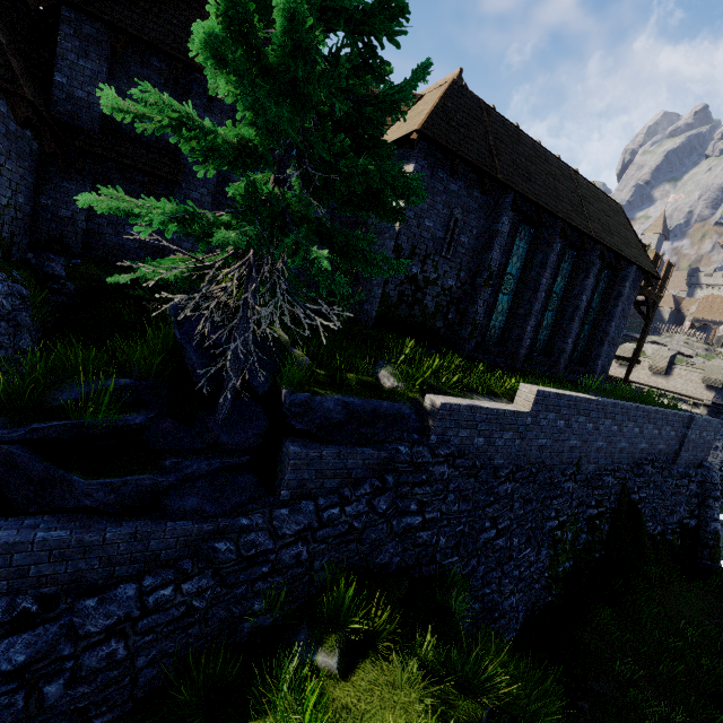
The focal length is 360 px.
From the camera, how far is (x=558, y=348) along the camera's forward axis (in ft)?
53.3

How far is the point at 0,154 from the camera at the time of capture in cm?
711

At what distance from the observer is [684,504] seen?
1487cm

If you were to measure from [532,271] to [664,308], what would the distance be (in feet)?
265

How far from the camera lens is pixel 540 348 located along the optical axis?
52.5ft

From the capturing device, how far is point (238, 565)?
19.0ft

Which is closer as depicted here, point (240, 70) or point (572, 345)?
point (240, 70)

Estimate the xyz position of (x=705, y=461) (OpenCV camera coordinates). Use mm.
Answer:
(15158, 4406, 15930)

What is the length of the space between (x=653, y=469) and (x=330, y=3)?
16567 millimetres

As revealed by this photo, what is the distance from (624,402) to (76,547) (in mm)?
14020

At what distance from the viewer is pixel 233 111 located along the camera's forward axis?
35.7 ft

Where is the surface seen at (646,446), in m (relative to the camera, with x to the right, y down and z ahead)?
(10.12, 3.03, 12.83)

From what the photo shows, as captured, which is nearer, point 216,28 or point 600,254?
point 216,28

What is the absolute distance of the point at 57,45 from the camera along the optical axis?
31.4 feet

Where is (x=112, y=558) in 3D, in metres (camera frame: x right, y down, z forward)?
(-3.53, 2.79, 5.12)

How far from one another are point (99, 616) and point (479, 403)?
7.55 meters

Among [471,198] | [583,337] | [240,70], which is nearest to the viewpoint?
[240,70]

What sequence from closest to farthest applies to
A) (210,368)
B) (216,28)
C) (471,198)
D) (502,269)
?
1. (216,28)
2. (210,368)
3. (471,198)
4. (502,269)

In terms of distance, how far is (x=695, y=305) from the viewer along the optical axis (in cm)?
6912

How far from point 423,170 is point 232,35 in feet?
27.2

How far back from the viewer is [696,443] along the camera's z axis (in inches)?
584

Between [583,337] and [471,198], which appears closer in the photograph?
[471,198]

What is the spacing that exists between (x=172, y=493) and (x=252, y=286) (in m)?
3.49
